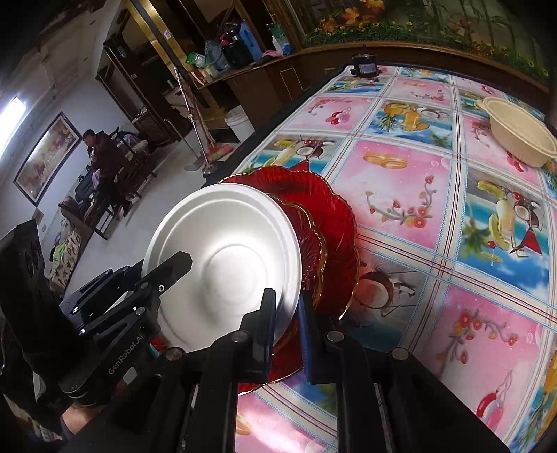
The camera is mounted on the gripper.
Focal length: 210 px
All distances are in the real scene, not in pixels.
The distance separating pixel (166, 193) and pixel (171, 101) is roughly 2407 mm.
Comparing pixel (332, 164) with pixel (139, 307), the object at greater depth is pixel (332, 164).
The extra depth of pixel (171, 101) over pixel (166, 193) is 900 mm.
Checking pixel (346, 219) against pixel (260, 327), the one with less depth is pixel (260, 327).
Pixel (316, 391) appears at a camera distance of 125 mm.
